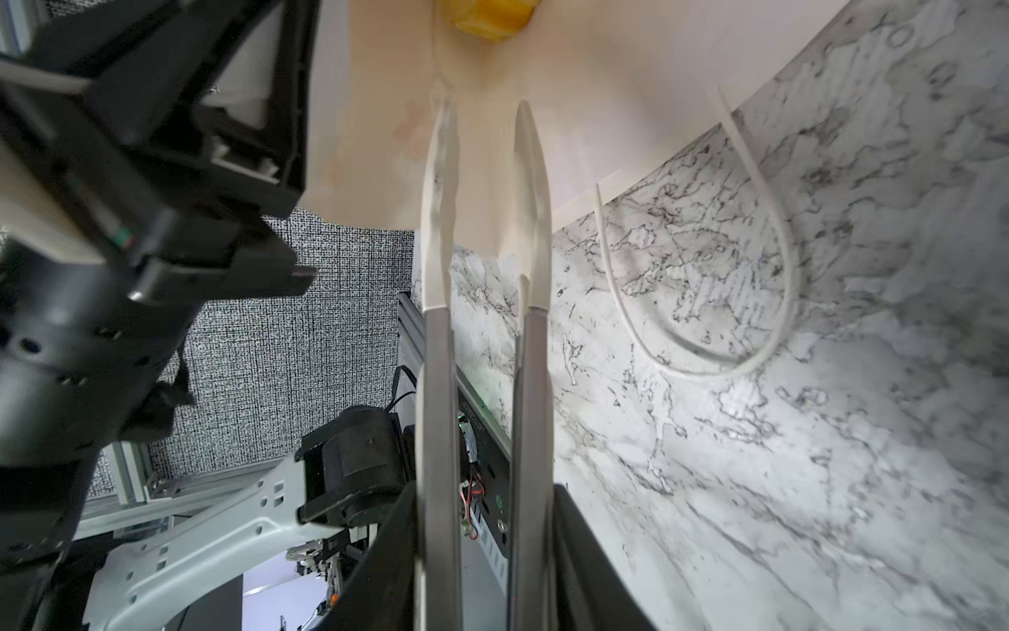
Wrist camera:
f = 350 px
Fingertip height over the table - 11.5cm
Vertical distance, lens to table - 15.7cm
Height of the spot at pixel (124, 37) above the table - 19.5cm
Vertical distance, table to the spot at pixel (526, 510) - 11.6cm
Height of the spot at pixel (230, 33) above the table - 17.1cm
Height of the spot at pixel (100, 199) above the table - 20.2cm
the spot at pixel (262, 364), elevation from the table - 21.1cm
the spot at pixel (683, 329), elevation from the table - 0.0cm
